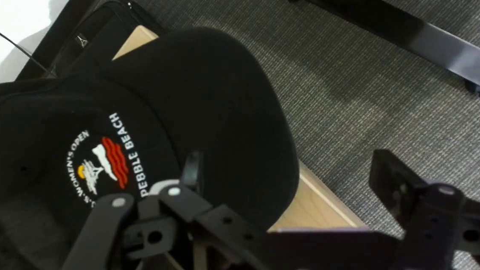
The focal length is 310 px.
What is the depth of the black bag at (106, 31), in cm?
95.7
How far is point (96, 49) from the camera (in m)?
0.906
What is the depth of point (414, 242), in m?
0.081
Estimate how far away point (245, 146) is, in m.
0.182
